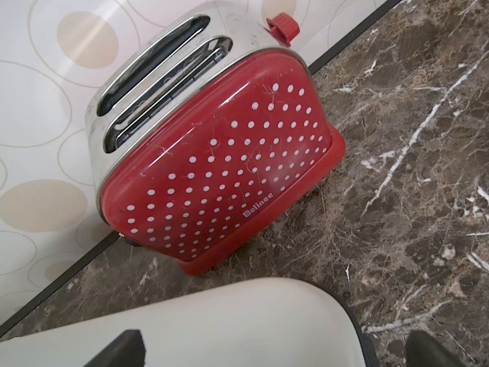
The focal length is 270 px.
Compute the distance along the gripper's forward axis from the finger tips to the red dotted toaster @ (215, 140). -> About 0.172 m, forward only.
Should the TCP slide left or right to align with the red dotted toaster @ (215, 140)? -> From what I can see, left.
